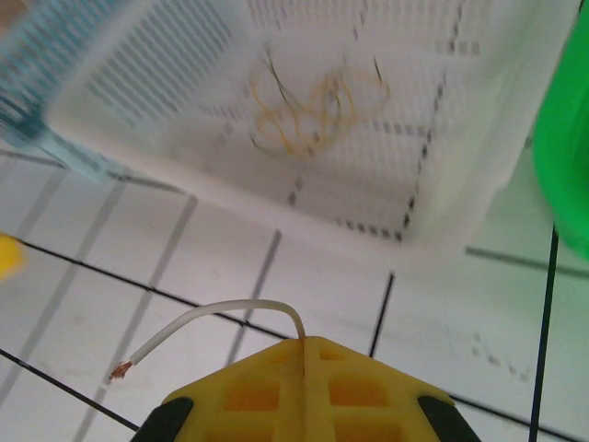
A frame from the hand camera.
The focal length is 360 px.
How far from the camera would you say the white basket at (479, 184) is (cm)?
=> roughly 17.4 cm
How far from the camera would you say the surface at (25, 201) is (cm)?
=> roughly 42.7 cm
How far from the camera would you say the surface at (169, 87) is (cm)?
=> roughly 38.0 cm
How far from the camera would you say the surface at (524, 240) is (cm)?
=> roughly 25.4 cm
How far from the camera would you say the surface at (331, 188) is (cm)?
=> roughly 31.3 cm
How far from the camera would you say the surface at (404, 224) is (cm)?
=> roughly 28.3 cm
